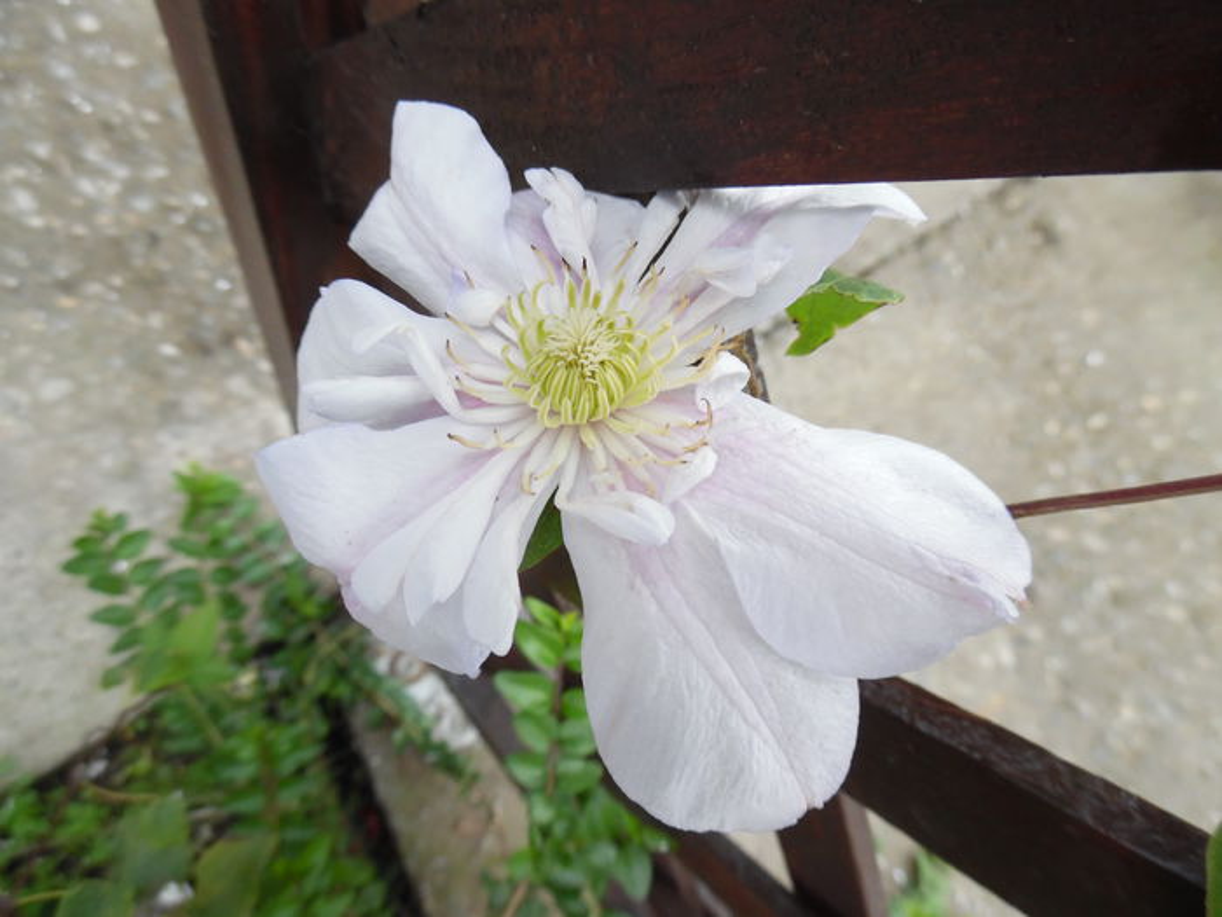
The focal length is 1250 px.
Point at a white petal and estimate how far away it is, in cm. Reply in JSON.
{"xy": [856, 542], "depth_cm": 20.8}
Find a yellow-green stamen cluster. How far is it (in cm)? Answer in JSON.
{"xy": [580, 353], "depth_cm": 23.3}
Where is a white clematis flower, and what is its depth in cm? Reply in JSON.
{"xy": [625, 470], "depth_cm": 23.5}
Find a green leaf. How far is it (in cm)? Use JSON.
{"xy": [833, 308], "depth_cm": 25.8}
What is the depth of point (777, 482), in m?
0.218
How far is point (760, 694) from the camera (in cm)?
21.7
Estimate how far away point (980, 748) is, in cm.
28.6
